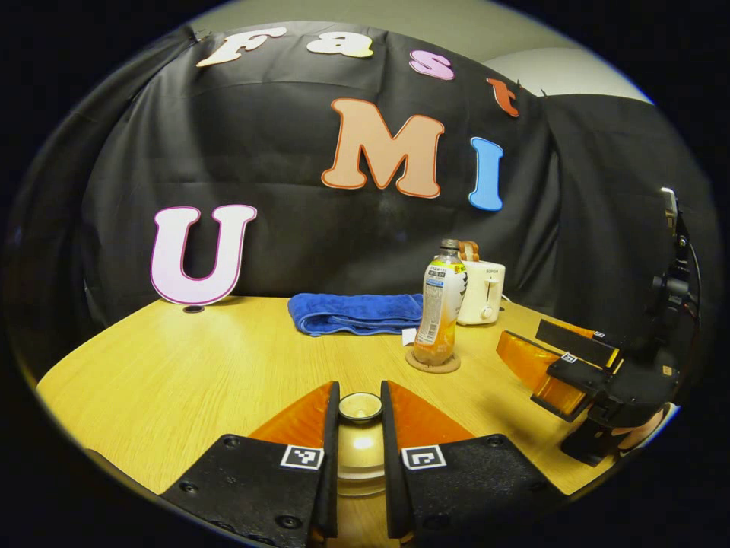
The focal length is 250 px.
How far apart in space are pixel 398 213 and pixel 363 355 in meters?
0.443

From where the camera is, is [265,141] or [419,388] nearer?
[419,388]

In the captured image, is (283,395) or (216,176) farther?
(216,176)

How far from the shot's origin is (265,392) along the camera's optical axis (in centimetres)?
23.0

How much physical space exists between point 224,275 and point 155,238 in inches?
9.96

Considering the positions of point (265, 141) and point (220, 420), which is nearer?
point (220, 420)

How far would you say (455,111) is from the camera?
612mm

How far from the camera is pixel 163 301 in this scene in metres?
0.487

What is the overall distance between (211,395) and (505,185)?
0.971 meters

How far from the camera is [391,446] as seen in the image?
0.082 m

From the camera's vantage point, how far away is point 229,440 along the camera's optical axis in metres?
0.067

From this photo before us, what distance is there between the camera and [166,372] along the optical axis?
21.1 cm

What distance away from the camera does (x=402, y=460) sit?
67 mm

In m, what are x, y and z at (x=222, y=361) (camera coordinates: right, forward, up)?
(-0.201, 0.281, -0.138)

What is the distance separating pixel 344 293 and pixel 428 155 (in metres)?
0.516

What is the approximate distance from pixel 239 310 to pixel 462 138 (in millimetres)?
867

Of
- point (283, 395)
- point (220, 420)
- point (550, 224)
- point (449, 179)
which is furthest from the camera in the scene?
point (550, 224)

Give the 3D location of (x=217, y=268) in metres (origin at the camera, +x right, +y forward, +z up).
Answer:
(-0.370, 0.535, 0.019)

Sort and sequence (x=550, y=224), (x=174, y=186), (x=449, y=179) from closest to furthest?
(x=174, y=186) → (x=449, y=179) → (x=550, y=224)

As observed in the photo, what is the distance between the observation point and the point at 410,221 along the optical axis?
656mm

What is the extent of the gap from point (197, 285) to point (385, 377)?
510 mm

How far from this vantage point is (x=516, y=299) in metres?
0.820

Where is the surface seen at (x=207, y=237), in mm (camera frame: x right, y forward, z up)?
(-409, 536, 110)
